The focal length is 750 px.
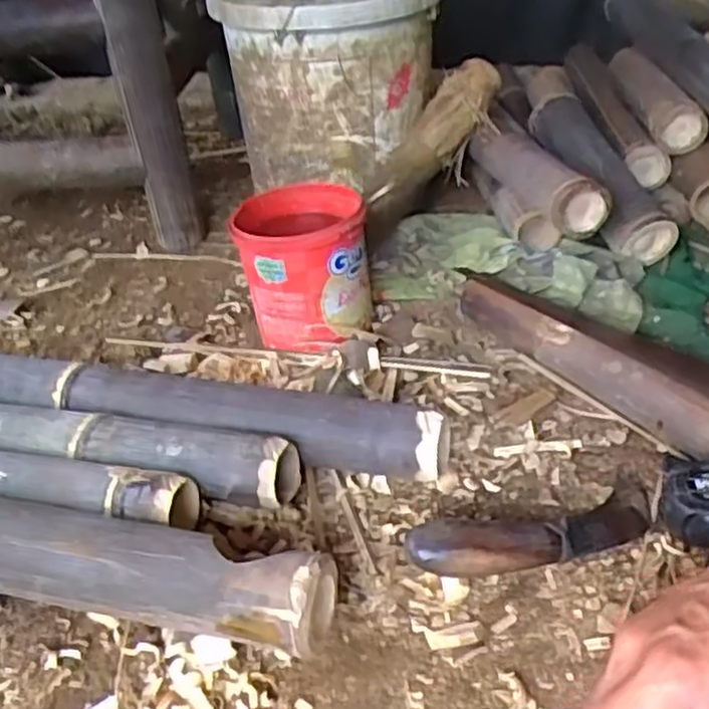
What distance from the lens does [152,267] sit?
100.7cm

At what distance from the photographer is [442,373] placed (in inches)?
30.55

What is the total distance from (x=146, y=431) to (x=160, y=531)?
13.1 centimetres

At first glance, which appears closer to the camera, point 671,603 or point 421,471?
point 671,603

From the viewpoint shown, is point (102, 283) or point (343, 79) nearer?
point (343, 79)

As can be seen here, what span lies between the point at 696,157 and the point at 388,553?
2.332 ft

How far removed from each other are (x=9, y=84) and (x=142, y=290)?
76.9 centimetres

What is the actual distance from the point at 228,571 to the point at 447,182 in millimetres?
671

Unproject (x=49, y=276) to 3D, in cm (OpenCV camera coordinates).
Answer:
(-41.1, -10.5, 101.1)

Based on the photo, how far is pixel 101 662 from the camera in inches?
21.24

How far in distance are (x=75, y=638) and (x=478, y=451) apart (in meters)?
0.368

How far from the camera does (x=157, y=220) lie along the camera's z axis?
3.345ft

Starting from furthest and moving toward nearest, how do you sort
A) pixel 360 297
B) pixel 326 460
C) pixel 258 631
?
pixel 360 297 → pixel 326 460 → pixel 258 631

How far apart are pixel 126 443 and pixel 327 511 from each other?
7.13 inches

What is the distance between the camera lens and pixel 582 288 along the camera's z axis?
0.853 meters

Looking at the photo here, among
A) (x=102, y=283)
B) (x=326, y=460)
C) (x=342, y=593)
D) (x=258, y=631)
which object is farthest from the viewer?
(x=102, y=283)

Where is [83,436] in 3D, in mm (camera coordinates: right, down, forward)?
(-233, 70, 645)

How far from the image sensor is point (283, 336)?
0.793 metres

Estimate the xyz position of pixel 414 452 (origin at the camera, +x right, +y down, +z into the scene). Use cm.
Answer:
(4.9, 8.0, 61.4)

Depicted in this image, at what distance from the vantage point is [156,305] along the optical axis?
3.059 feet

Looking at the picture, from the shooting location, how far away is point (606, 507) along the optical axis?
0.624 meters

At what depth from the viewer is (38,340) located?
89.5 cm

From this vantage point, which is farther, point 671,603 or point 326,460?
point 326,460
